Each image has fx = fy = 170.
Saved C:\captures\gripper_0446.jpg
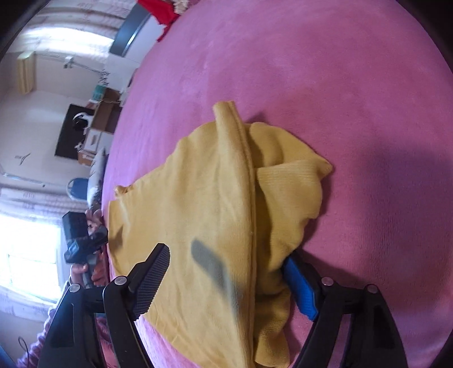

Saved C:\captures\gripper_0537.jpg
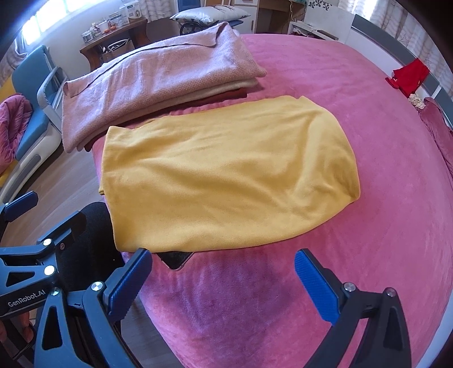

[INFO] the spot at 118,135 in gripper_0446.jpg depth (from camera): 67 cm.
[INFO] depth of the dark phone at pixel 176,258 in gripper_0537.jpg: 22 cm.
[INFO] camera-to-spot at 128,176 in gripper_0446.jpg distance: 36 cm.
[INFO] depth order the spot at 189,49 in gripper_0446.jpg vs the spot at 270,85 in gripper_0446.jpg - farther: The spot at 189,49 in gripper_0446.jpg.
